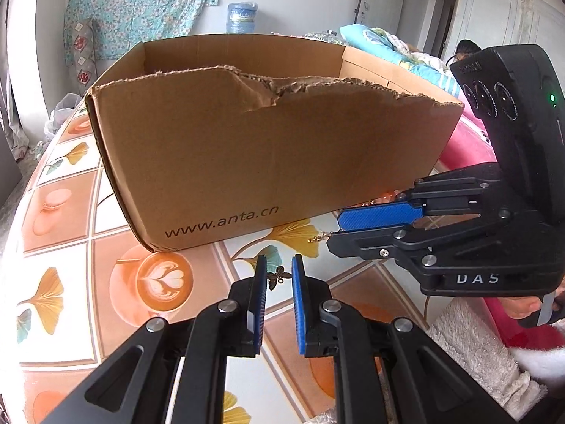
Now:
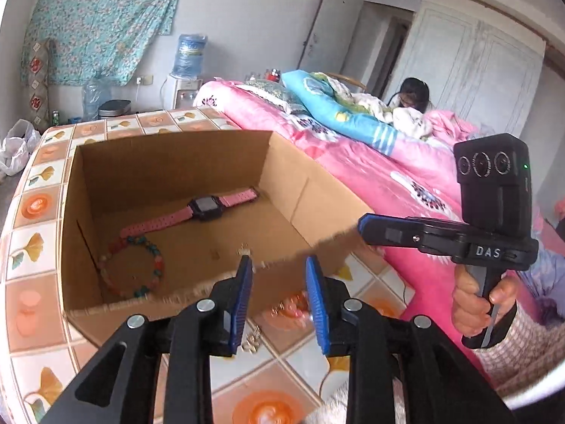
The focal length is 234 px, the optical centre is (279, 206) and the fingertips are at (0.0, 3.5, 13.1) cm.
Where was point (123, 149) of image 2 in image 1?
[188, 47]
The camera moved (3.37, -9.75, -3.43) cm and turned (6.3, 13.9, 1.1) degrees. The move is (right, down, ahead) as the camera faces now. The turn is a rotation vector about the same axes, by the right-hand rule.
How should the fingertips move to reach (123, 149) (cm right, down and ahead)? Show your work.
Match in image 1: (188, 47)
Lens distortion: too large to triangulate
Depth ≈ 24.7 cm
Right of the camera ≈ -20.2 cm
Down from the camera ≈ -7.4 cm
From the fingertips = (right, down, depth) − fingertips = (-20.2, -7.4, 24.7) − (0.0, 3.5, 13.1) = (-20.2, -10.9, 11.6) cm
If I closed now, would that point be between the fingertips? no
